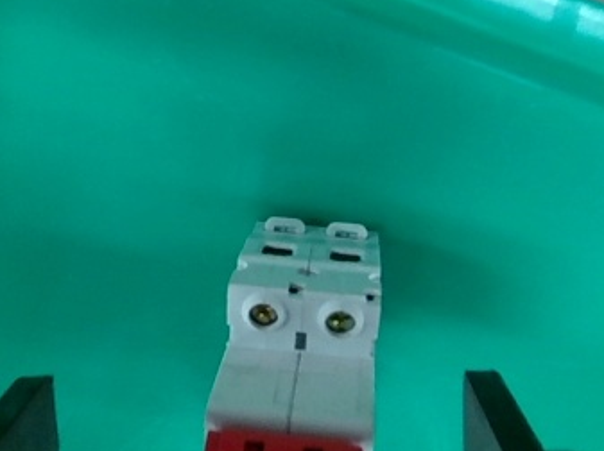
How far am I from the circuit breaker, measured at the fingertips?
2.5 cm
